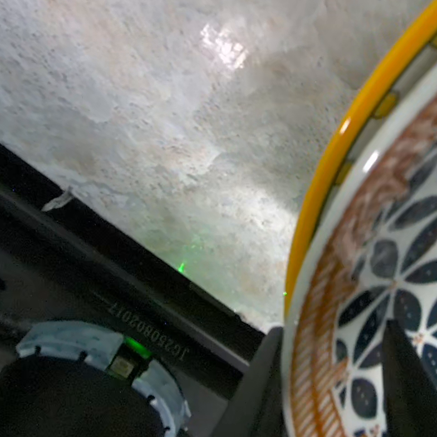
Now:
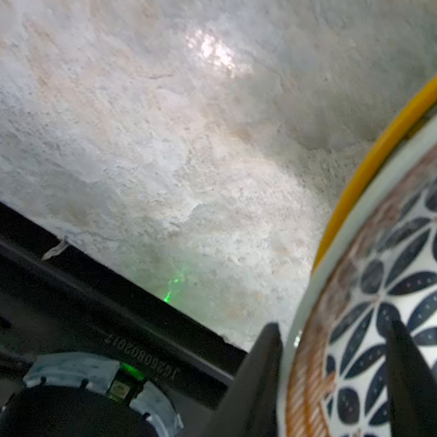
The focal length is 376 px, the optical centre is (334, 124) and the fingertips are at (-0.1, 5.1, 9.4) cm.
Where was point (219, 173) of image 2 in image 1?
[246, 115]
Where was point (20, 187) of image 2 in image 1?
[21, 126]
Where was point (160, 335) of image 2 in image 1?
[169, 308]
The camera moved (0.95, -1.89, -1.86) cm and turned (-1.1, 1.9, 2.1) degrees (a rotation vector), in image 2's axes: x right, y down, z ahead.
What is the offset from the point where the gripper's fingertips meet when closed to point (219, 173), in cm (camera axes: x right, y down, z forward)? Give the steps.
In image 1: (246, 115)
Lens distortion: small
With the camera's turn undone = (246, 115) rotated by (1.1, -1.9, -2.1) degrees = (232, 111)
Disparity in y = 111 - 173 = -62 px
Pixels from centre = 111 - 124 = -13 px
Depth = (focal length × move down - pixels from centre × move ahead) / disparity = (376 × (-1.89) - (-13) × (-1.86)) / (-62) = (-710.64 - 24.18) / (-62) = -734.82 / (-62) = 11.9 cm
Right of the camera ≈ -3.6 cm
Down from the camera ≈ 1.4 cm
From the fingertips = (right, down, depth) - fingertips = (-3.6, 1.4, 11.9) - (-0.1, 5.1, 9.4) = (-3.5, -3.7, 2.5) cm
Would closing now pinch that exact spot? no
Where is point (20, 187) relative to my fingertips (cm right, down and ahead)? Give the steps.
In image 1: (21, 126)
Lens distortion: small
With the camera's turn undone = (21, 126) rotated by (1.1, -1.9, -2.1) degrees = (0, 131)
Disparity in y = 131 - 187 = -56 px
Pixels from centre = 131 - 124 = 7 px
Depth = (focal length × move down - pixels from centre × move ahead) / disparity = (376 × (-1.89) - 7 × (-1.86)) / (-56) = (-710.64 - (-13.02)) / (-56) = -697.62 / (-56) = 12.5 cm
Right of the camera ≈ -10.5 cm
Down from the camera ≈ 1.9 cm
From the fingertips = (right, down, depth) - fingertips = (-10.5, 1.9, 12.5) - (-0.1, 5.1, 9.4) = (-10.4, -3.2, 3.1) cm
Would closing now pinch that exact spot? no
